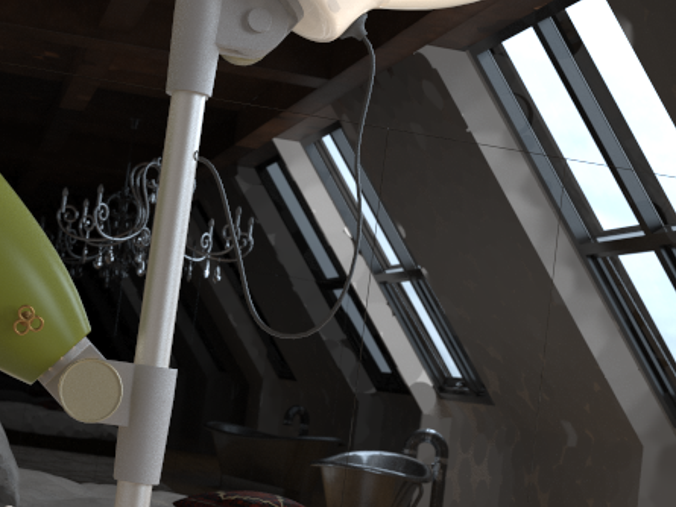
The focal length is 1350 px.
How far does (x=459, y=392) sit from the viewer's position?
474 cm

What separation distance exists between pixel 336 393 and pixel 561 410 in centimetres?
81

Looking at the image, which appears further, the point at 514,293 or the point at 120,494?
the point at 514,293

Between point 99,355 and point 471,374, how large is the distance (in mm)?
3968

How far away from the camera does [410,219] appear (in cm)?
473

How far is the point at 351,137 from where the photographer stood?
4.69 m

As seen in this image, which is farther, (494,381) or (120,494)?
(494,381)

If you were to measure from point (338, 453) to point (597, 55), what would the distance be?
5.60 feet

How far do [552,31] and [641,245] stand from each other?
827mm

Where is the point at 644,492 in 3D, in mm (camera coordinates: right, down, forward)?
(1066, 840, 4910)

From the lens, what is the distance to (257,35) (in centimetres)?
88

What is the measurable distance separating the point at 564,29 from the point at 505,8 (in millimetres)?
233

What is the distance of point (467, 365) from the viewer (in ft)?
15.6

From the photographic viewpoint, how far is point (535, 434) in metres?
4.81

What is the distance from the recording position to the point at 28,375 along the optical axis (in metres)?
0.83

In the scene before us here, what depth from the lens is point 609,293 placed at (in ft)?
16.2

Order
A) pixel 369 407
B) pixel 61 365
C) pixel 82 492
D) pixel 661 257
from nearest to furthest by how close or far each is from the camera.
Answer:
pixel 61 365, pixel 82 492, pixel 369 407, pixel 661 257

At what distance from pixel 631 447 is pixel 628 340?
0.37 meters

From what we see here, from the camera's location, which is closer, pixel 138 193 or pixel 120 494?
pixel 120 494

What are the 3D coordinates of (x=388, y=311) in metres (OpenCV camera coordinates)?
(0.17, 0.20, 4.68)

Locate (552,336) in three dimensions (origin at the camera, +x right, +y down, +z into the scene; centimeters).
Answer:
(74, 29, 485)

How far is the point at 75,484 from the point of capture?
4.34 m

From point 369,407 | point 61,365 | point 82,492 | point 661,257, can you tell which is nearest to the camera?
point 61,365
